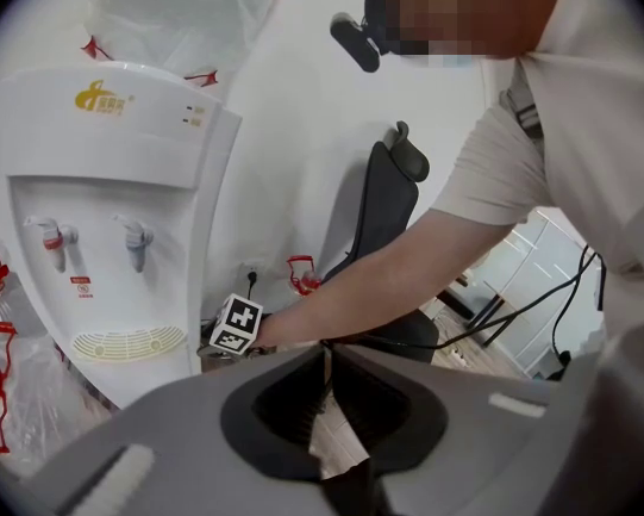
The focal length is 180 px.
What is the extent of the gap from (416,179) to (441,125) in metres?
0.439

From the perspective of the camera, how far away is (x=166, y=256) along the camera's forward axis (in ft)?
0.691

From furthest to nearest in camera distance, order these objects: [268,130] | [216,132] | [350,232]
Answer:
1. [350,232]
2. [268,130]
3. [216,132]

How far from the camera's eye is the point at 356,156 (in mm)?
635

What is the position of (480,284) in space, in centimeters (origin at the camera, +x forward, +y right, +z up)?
(235.6, 258.8, -42.2)

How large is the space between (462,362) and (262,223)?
2.162 meters

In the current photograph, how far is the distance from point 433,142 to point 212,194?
46.89 inches

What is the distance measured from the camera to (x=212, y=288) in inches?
24.66

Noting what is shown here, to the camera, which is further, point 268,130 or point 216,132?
point 268,130

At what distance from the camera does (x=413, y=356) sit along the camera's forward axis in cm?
59.8

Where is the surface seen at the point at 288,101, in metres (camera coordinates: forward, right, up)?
(0.393, -0.091, 0.422)

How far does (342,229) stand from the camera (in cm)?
85.2

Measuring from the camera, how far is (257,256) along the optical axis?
0.662 m

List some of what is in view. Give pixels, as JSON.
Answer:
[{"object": "white water dispenser", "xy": [119, 196]}]

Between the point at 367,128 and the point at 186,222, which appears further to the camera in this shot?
the point at 367,128

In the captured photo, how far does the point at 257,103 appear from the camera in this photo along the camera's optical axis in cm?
35.7

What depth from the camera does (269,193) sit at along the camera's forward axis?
541 mm
